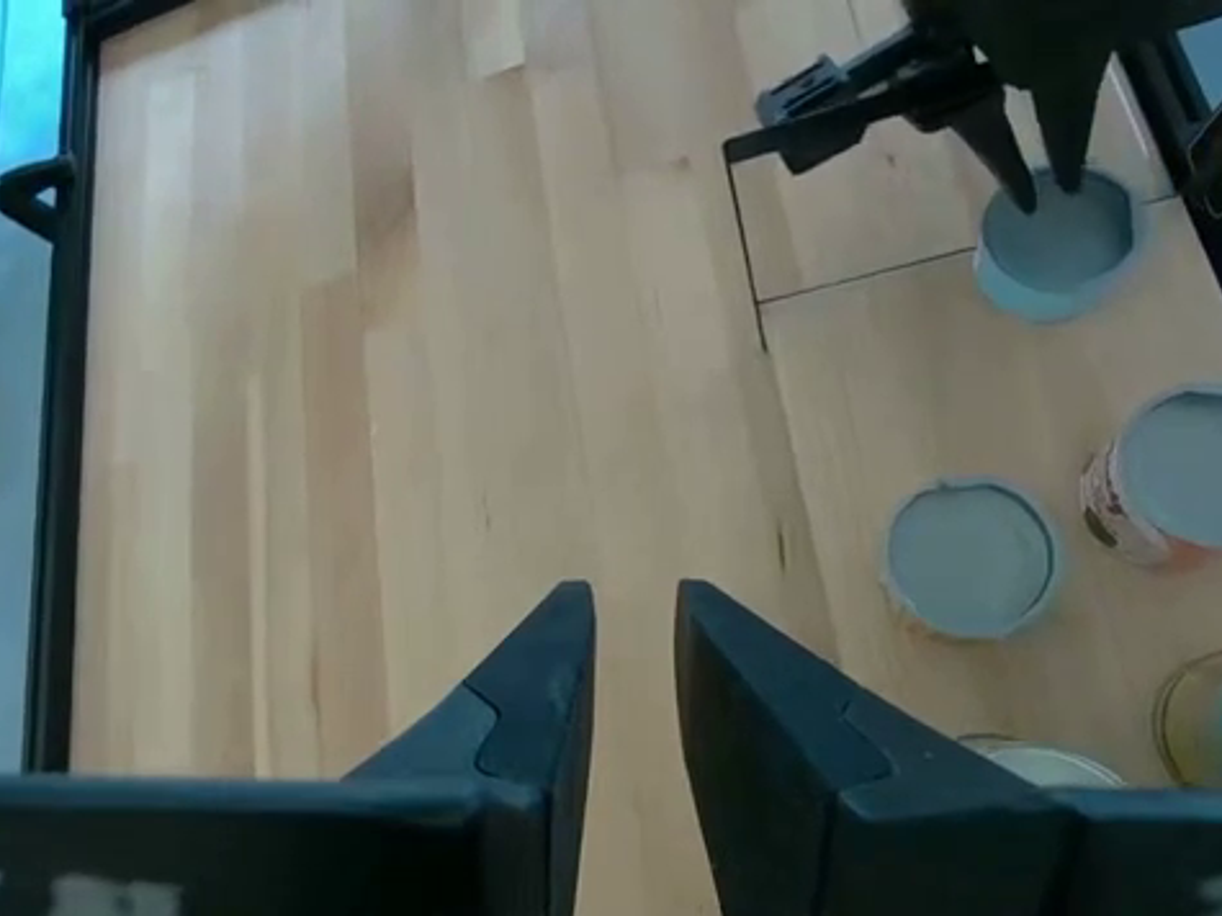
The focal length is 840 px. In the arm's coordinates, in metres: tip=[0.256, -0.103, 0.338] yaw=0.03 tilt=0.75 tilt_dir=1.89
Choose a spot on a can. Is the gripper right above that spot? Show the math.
Can: at (1205, 485)
Going straight down, the gripper lands at: (755, 740)
Error right in the image ≈ 0.178 m
Error up in the image ≈ 0.082 m
Image right, in the arm's axes = (cos(yaw), sin(yaw)) = (cos(0.03), sin(0.03)) = (1.000, 0.030)
Image up, in the arm's axes = (-sin(yaw), cos(yaw)) = (-0.030, 1.000)
Move = error right × image right + error up × image up = 0.178 × (1.000, 0.030) + 0.082 × (-0.030, 1.000) = (0.176, 0.087) m
New position = tip + move = (0.256, -0.103) + (0.176, 0.087) = (0.432, -0.016) m
Distance to move = √(0.176² + 0.087²) = 0.196 m
Lined up (within 0.02 m)? 0.196 ≥ 0.02, so no
